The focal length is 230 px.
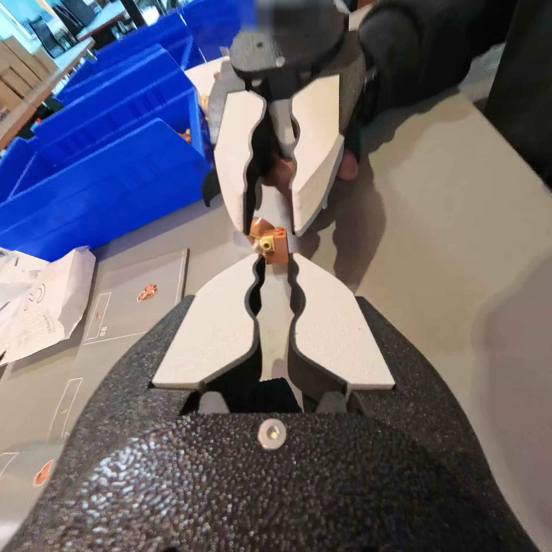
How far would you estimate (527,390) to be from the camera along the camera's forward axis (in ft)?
0.424

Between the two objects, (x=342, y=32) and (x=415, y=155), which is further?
(x=415, y=155)

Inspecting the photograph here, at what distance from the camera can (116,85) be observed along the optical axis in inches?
13.46

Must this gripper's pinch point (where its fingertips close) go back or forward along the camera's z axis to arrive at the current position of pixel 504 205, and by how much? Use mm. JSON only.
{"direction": "forward", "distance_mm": 37}

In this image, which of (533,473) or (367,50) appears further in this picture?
(367,50)

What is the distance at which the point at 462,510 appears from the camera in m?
0.039

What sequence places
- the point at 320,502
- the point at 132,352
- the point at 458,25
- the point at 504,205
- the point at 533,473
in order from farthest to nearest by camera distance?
1. the point at 458,25
2. the point at 504,205
3. the point at 533,473
4. the point at 132,352
5. the point at 320,502

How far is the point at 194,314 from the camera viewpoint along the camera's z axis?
0.085 m

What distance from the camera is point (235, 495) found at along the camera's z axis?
0.134ft

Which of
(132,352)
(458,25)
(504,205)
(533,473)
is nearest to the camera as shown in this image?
(132,352)

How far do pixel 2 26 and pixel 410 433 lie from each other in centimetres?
714.4

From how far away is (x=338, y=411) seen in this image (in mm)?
56

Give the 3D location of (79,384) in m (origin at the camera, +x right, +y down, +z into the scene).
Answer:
(-0.193, 0.106, 0.228)

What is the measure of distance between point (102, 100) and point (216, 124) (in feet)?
1.152

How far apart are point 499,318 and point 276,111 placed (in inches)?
7.99

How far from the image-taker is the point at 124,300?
0.265 m

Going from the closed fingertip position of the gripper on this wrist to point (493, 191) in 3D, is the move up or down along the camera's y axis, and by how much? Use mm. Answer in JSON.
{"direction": "up", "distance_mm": 58}

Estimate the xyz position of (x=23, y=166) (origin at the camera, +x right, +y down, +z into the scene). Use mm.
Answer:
(-389, -168, 357)

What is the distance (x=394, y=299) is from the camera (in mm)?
174

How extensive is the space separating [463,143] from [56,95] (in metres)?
0.768

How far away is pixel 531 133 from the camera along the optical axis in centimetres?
18.2

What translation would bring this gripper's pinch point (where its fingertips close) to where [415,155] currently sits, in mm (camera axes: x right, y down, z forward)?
(139, -108, 86)

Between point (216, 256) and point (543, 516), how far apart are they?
0.274 meters

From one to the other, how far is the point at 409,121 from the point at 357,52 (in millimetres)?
163

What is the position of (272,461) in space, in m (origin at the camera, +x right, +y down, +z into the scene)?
(-0.001, 0.036, 0.045)

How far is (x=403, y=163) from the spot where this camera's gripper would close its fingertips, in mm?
184

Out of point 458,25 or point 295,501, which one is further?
point 458,25
